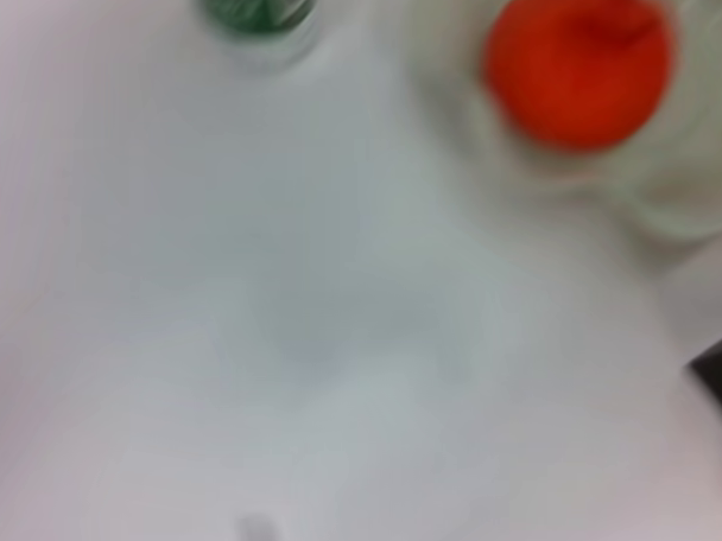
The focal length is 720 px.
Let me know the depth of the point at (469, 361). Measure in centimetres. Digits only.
31.9
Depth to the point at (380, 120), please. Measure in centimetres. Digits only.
35.7
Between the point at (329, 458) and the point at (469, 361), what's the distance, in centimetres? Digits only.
7.4
